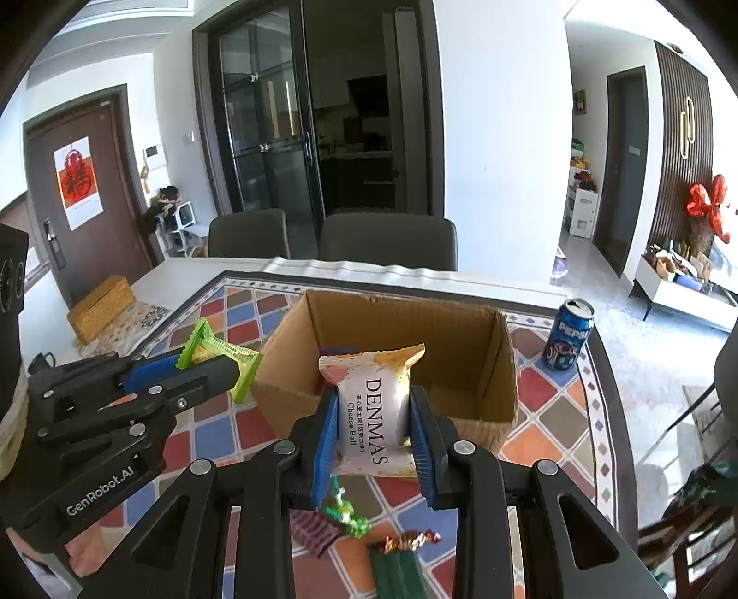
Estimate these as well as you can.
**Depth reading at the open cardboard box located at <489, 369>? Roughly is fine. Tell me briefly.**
30 cm.

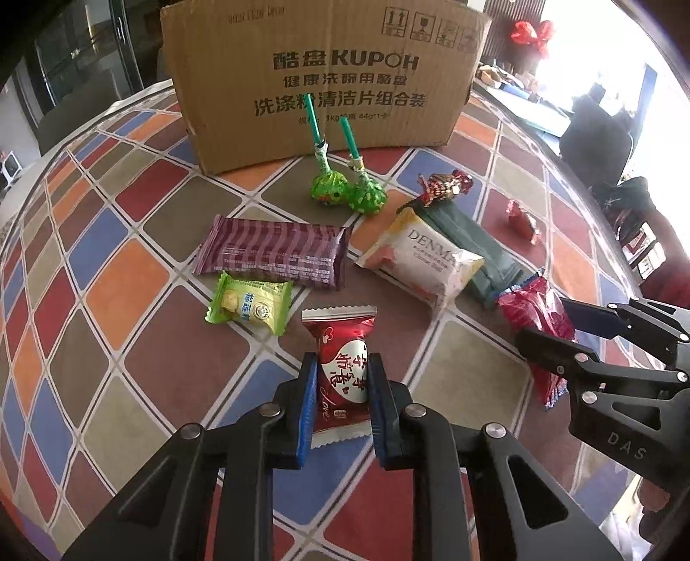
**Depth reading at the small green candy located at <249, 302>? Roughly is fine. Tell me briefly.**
13 cm.

